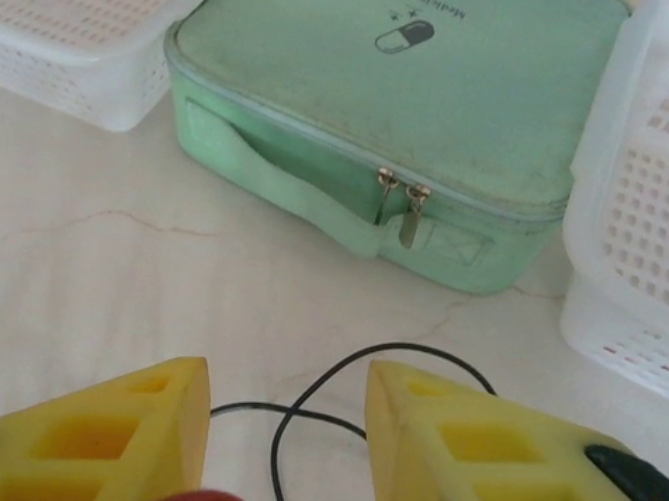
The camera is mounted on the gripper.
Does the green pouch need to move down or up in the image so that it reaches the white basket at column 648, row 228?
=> down
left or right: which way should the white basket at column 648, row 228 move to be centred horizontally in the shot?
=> left
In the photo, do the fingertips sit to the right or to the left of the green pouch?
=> left
